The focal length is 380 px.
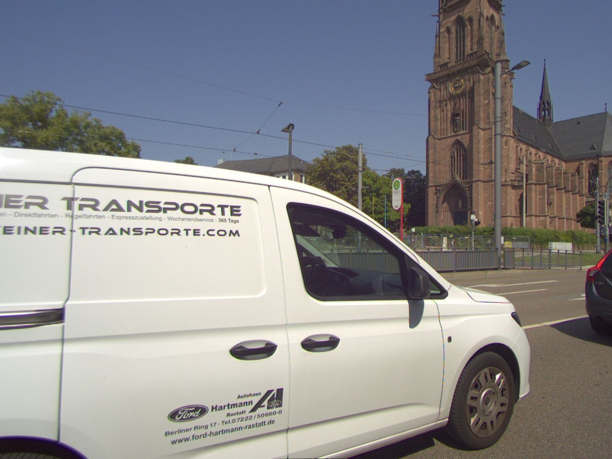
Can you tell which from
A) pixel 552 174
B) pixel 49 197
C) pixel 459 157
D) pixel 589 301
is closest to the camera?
pixel 49 197

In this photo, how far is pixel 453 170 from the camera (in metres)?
70.2

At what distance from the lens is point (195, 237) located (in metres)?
1.73

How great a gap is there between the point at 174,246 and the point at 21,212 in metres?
0.57

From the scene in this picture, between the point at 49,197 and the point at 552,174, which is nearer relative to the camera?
the point at 49,197

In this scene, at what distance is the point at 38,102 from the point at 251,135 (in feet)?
2.97

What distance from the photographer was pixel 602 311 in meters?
5.09

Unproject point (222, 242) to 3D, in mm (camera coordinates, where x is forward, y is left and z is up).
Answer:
(1870, 408, -63)

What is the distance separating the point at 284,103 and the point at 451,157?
76396 millimetres

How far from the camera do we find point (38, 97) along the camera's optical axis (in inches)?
62.1

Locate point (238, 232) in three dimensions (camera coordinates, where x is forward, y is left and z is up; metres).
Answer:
(1.84, 0.33, -0.01)

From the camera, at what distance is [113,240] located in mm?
1586

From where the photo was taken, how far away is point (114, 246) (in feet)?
5.13

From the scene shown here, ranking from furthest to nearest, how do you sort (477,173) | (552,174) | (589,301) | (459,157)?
(552,174)
(459,157)
(477,173)
(589,301)

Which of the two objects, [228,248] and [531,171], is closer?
[228,248]

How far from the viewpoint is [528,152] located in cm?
7745

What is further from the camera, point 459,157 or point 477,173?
point 459,157

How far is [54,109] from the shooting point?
1.62 metres

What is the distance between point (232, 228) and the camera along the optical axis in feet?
6.25

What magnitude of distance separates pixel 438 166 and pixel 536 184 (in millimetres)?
17892

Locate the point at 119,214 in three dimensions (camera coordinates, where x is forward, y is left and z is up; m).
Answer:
(1.63, 0.79, 0.06)

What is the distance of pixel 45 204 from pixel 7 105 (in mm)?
402

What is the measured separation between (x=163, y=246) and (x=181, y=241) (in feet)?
0.34
